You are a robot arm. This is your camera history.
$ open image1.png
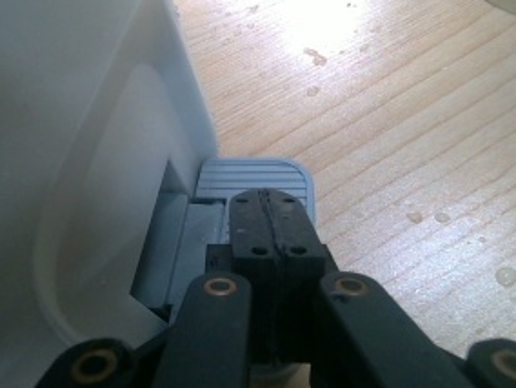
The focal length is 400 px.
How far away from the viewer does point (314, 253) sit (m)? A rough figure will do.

about 0.08m

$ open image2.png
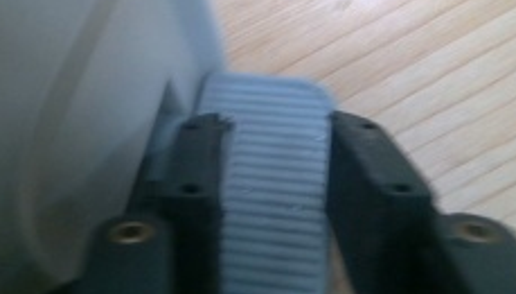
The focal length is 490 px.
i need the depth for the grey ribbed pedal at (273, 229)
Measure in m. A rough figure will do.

about 0.10m

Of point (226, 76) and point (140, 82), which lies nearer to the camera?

point (140, 82)

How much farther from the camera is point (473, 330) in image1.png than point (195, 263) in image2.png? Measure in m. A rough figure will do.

0.03m

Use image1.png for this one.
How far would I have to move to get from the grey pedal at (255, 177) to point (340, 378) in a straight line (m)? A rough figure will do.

about 0.07m

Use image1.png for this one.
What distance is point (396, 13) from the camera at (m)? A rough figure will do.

about 0.18m

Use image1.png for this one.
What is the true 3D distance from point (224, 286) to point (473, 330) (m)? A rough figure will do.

about 0.07m

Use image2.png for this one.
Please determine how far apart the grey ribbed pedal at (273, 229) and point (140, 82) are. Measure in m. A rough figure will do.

about 0.04m

